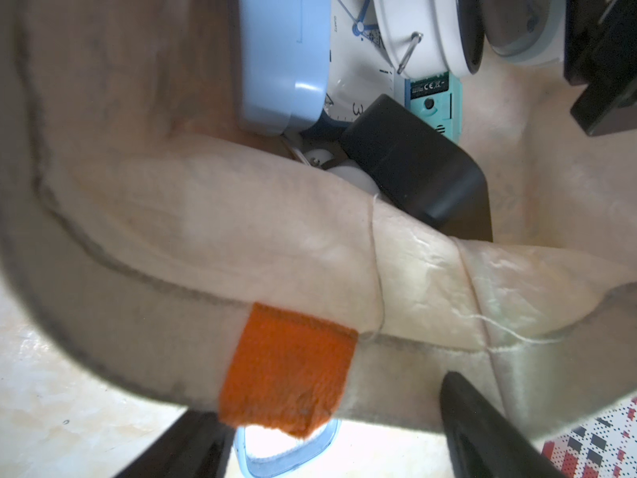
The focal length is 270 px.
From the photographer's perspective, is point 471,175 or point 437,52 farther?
point 437,52

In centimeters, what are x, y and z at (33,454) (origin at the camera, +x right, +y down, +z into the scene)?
(-18.1, 12.9, 18.9)

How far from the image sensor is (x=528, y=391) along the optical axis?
0.289 ft

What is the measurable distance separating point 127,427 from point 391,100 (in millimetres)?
284

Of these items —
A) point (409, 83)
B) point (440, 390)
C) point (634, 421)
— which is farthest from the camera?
point (634, 421)

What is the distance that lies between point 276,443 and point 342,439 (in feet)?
0.340

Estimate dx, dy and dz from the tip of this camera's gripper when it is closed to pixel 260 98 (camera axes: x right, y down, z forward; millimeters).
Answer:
(-34, -110, 31)

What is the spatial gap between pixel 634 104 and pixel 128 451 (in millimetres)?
336

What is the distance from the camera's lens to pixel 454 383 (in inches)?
3.34

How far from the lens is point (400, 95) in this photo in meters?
0.228

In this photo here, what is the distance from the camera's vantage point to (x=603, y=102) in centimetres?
8.4

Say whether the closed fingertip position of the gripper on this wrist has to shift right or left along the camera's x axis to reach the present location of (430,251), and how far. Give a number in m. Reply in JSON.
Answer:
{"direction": "right", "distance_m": 0.042}

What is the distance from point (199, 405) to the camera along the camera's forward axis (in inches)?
2.79

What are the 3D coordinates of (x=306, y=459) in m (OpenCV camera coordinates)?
(-0.009, 0.178, 0.235)

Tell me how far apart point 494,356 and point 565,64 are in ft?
0.393

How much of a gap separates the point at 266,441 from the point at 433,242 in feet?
0.683

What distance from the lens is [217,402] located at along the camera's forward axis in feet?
0.237

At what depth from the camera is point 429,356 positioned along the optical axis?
0.095 meters

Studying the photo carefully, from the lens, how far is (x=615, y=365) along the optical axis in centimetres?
8.6

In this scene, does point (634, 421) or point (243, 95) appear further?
point (634, 421)

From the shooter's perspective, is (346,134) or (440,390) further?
(346,134)

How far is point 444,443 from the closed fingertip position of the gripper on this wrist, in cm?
41.4

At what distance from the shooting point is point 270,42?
0.390 feet

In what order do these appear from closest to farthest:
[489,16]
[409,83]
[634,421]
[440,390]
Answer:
[440,390]
[489,16]
[409,83]
[634,421]

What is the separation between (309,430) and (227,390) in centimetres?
2.4

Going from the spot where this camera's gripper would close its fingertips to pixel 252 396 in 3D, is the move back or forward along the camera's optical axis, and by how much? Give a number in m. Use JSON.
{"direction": "back", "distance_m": 0.020}

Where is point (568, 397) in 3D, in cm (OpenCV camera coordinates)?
(8.5, 5.0, 8.4)
